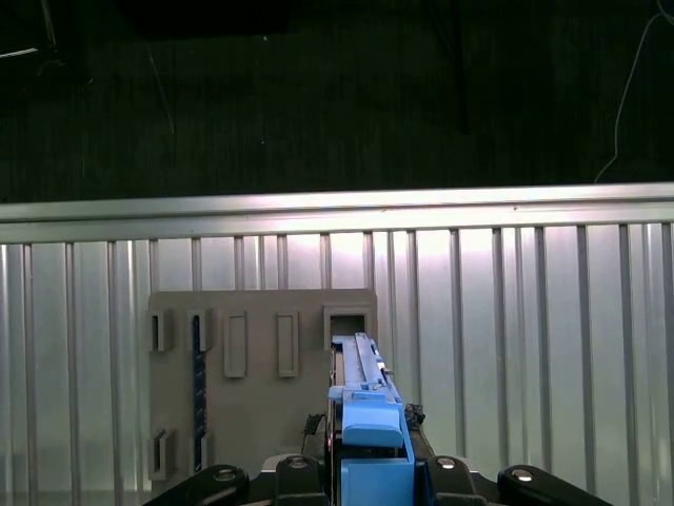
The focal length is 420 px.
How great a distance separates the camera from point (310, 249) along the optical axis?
1.255 ft

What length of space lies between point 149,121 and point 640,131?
4.750ft

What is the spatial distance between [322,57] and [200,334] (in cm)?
108.3

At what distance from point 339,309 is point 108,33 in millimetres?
1316

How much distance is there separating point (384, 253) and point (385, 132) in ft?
2.967

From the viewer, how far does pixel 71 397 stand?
14.92 inches

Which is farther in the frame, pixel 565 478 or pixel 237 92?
pixel 237 92

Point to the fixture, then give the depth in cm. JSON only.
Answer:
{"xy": [264, 317], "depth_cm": 36.9}

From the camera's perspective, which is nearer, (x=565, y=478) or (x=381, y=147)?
(x=565, y=478)

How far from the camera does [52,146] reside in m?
1.220

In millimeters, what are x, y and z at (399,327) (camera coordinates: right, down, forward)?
(57, 63, 382)

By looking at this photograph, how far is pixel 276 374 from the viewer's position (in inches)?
14.50

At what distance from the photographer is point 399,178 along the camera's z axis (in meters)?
1.205

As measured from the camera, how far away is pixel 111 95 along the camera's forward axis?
122.0 cm

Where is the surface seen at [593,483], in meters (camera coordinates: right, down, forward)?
(0.236, 0.207, 0.379)

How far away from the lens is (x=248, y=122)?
121.2cm

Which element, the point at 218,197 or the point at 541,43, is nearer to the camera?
the point at 218,197

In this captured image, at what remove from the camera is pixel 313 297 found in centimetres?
37.1
